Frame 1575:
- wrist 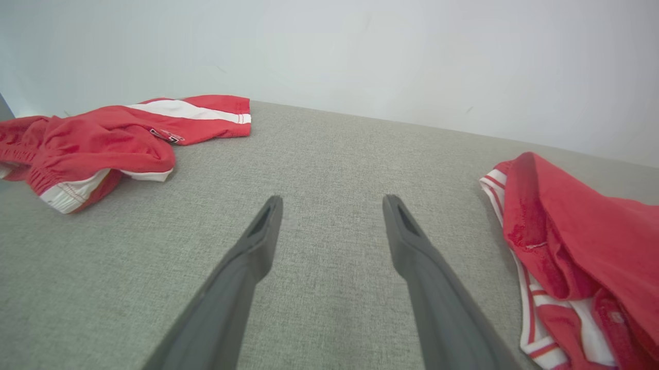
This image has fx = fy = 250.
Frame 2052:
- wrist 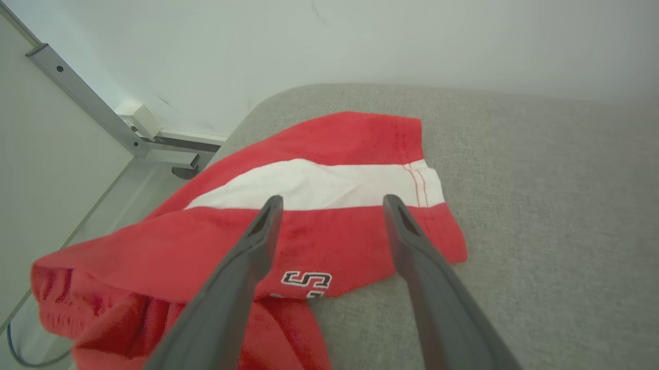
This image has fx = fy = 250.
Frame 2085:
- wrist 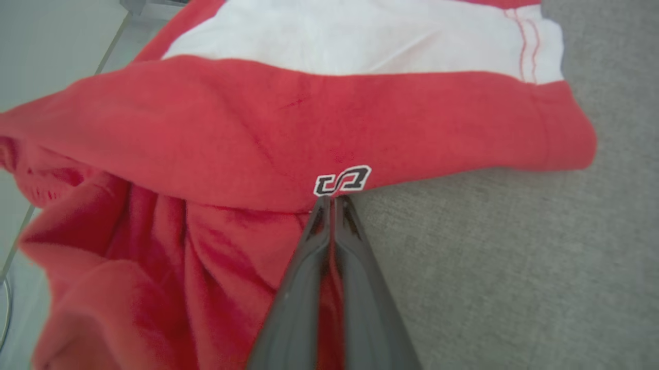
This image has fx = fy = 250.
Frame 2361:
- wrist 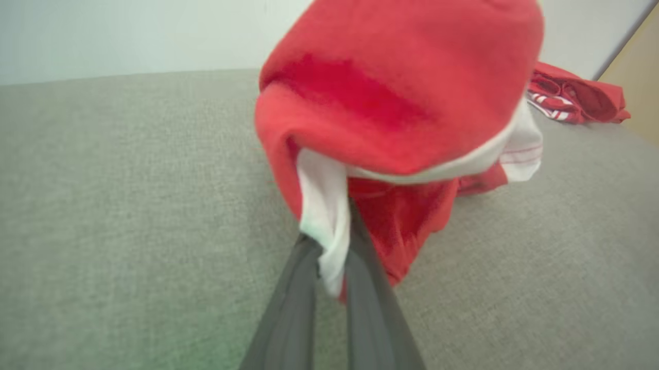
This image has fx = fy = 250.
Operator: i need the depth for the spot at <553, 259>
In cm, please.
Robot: 13.8cm
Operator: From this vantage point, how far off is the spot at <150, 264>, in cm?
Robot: 10.1cm
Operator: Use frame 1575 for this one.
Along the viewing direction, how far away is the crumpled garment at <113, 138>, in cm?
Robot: 20.7cm
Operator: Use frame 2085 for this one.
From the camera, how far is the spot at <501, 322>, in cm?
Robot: 8.1cm
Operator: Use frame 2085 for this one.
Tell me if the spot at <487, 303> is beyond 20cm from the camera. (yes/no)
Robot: no
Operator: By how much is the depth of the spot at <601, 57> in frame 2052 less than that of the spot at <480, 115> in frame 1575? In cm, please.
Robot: 29.0cm
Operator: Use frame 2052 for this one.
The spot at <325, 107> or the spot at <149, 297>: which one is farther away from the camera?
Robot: the spot at <325, 107>
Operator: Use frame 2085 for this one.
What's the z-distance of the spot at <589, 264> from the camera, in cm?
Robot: 7.9cm
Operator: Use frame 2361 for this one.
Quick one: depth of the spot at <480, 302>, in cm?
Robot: 11.4cm
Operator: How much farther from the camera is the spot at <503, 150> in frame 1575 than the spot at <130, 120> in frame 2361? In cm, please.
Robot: 19.6cm
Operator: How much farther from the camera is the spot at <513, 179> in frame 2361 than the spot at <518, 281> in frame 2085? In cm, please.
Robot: 5.1cm
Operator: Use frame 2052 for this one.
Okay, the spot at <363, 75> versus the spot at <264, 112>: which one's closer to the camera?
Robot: the spot at <264, 112>
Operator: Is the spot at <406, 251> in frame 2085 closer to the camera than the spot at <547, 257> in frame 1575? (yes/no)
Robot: yes
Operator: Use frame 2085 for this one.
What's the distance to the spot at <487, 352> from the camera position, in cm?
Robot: 8.0cm
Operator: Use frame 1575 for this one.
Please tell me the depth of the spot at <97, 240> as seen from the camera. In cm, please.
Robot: 17.8cm
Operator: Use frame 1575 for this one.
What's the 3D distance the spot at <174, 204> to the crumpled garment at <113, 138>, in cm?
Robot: 7.8cm
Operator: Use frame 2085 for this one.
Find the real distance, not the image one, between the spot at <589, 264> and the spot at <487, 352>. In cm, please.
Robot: 4.6cm
